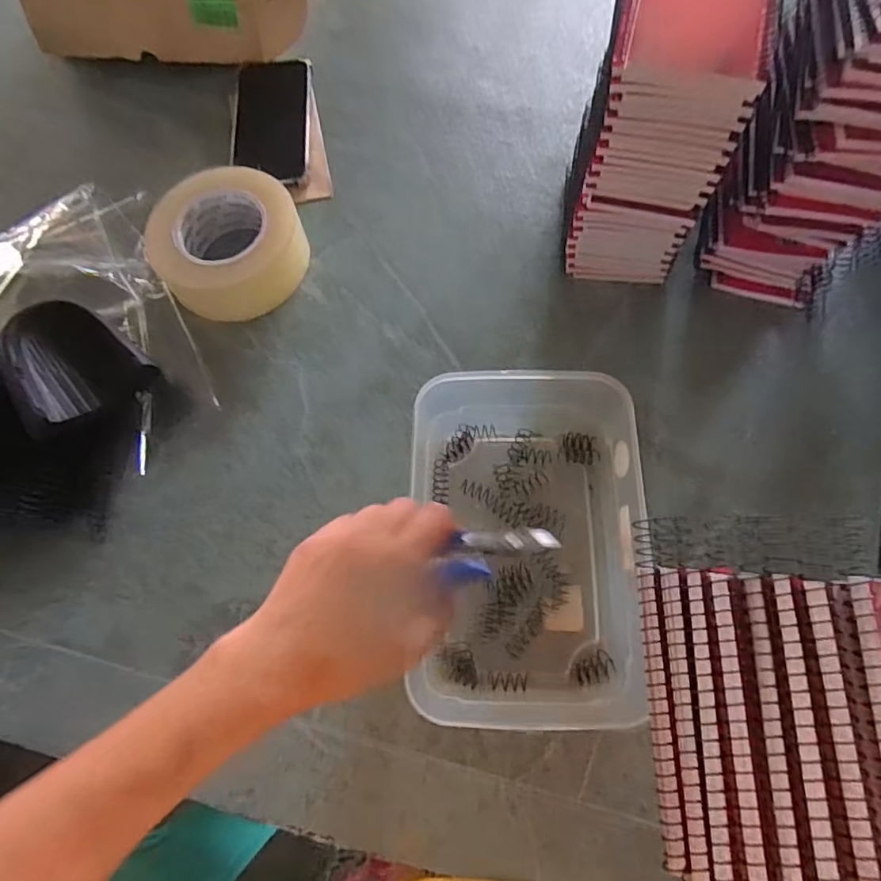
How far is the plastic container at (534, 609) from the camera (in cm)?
39.1
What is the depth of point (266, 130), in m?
0.583
